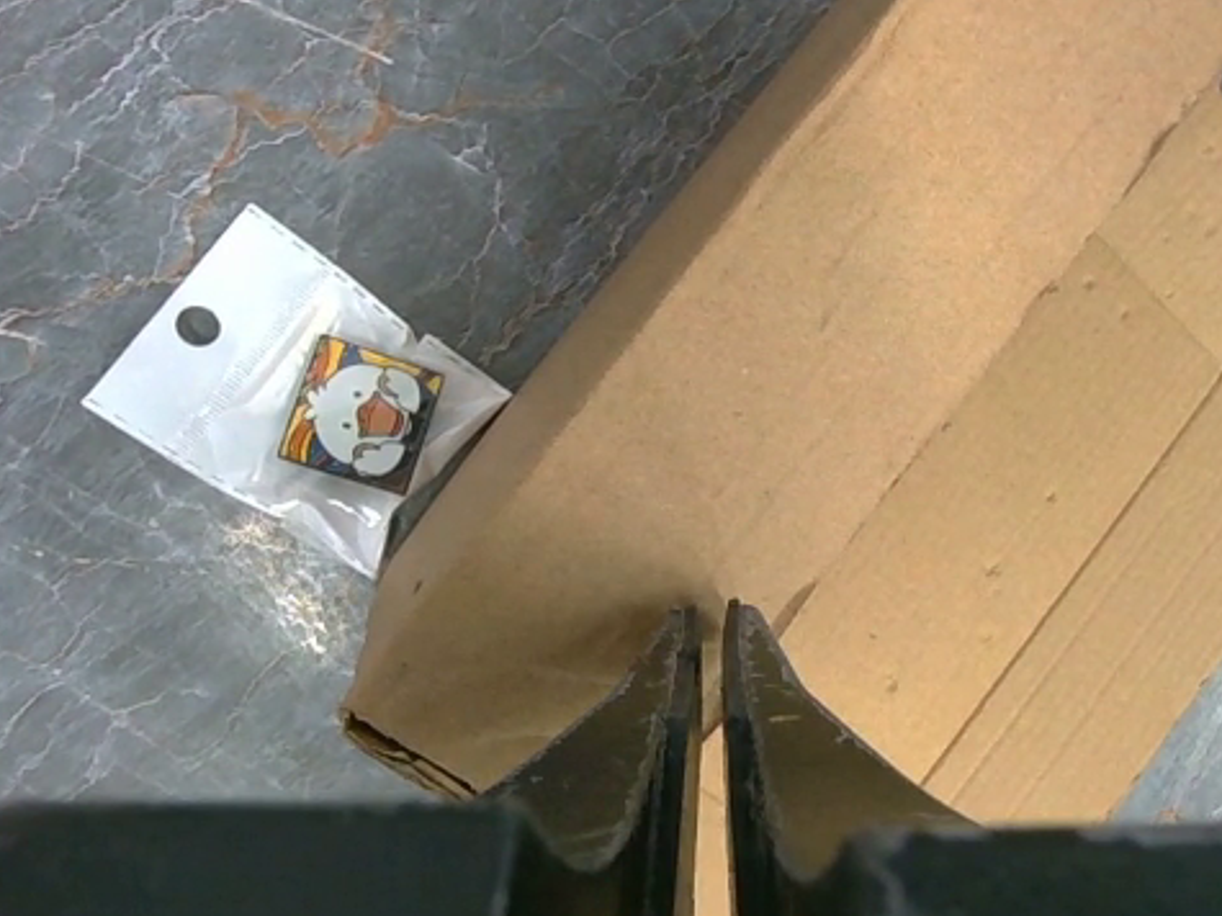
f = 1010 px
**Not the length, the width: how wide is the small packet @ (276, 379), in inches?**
approx. 2.4 in

